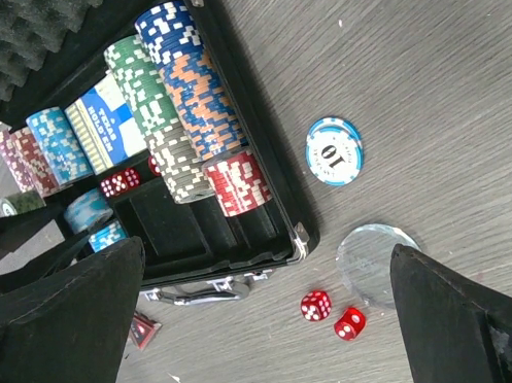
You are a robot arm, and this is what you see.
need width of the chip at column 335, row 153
Around 3.9 cm across.
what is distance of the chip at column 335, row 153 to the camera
Roughly 29.4 cm.
